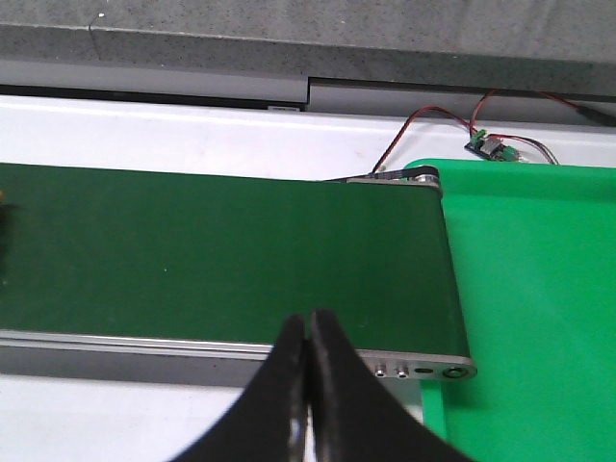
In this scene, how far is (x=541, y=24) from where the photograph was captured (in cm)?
52.7

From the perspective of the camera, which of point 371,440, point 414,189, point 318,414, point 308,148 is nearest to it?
point 371,440

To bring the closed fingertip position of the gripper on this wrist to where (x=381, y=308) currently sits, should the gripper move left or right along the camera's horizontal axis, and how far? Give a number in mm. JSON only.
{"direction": "right", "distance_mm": 48}

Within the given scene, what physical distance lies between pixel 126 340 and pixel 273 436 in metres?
0.26

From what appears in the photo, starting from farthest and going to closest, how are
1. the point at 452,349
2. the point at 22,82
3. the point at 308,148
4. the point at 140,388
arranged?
the point at 22,82, the point at 308,148, the point at 140,388, the point at 452,349

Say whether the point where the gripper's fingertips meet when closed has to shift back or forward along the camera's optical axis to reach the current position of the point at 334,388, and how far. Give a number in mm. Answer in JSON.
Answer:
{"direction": "back", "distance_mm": 38}

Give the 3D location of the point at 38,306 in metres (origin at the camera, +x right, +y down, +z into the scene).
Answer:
(-0.171, 0.056, 0.308)

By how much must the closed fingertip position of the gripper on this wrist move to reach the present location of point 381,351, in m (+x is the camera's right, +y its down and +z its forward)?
(0.045, 0.050, 0.179)

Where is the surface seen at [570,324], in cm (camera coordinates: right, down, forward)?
(21.2, 8.4, 38.3)

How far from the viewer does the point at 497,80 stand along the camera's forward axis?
501 millimetres

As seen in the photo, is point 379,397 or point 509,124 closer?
point 379,397

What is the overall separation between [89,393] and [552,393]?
0.33 metres

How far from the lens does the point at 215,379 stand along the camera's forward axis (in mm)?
341

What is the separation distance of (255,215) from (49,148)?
273 mm

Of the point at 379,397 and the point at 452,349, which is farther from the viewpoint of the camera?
the point at 452,349

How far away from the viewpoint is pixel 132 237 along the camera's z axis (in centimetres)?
34.7

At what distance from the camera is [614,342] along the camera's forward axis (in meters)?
0.37

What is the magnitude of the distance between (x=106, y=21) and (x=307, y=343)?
0.50m

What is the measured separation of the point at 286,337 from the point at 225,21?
477 mm

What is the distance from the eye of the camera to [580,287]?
1.337ft

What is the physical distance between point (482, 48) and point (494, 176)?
0.444 feet

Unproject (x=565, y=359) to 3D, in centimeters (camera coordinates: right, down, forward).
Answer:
(19.8, 10.6, 36.3)

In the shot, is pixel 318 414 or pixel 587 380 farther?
pixel 587 380

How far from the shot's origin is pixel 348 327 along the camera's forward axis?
0.31 metres

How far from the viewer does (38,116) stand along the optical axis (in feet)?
1.74

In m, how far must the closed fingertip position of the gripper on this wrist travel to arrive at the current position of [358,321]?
0.20

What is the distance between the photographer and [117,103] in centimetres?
55.3
